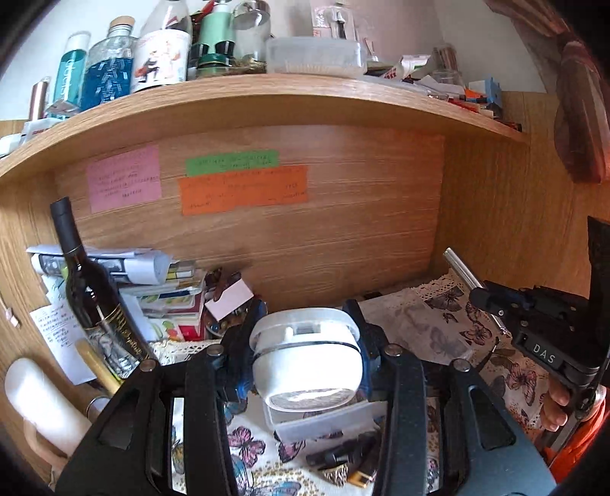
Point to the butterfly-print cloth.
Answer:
(507,366)

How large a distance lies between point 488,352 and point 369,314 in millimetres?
241

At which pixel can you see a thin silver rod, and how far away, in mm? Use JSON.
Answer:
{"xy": [463, 273], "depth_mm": 182}

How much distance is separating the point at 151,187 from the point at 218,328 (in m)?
0.242

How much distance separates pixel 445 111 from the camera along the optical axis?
157 mm

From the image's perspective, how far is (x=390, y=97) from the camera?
0.465 feet

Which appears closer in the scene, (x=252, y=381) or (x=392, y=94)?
(x=252, y=381)

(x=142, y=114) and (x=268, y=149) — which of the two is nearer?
(x=142, y=114)

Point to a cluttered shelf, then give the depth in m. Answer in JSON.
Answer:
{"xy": [267, 99], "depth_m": 0.142}

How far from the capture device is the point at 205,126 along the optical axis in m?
0.237

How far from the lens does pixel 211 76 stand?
0.416 ft

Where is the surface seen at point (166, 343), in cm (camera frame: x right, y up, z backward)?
(-19.7, -13.7, -26.9)

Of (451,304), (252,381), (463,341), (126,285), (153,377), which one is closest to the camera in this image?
(153,377)

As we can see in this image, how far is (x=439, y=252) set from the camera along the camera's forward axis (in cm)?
49.0

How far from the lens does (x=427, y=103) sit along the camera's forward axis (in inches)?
5.94

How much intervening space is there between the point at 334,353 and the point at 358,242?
38.1 centimetres

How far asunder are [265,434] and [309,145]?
0.409 metres

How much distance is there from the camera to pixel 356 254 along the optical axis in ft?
1.497

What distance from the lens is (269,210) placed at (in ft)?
1.225

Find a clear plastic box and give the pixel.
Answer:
[320,420]

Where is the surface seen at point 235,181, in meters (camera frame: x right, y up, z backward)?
(-0.107, 0.100, -0.339)
